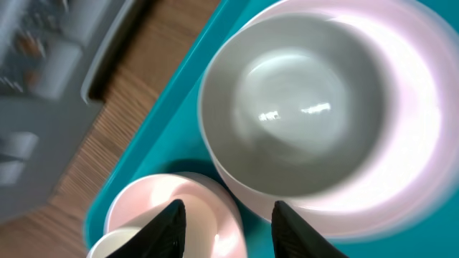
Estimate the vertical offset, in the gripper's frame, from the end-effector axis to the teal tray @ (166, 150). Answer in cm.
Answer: down by 4.3
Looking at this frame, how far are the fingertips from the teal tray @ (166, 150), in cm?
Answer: 14.6
